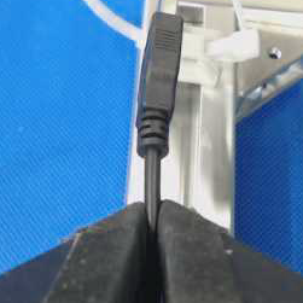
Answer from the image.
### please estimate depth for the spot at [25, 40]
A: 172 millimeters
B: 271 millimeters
B

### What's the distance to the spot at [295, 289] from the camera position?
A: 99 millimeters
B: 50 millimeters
A

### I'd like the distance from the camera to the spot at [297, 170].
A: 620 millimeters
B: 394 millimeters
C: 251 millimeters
C

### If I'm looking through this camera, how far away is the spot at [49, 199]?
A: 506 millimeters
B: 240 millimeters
B

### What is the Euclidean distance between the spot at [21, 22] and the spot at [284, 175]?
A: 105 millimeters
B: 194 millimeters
A

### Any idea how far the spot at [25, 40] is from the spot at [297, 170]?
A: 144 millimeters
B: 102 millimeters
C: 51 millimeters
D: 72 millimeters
B

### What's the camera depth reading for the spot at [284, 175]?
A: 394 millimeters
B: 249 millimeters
B

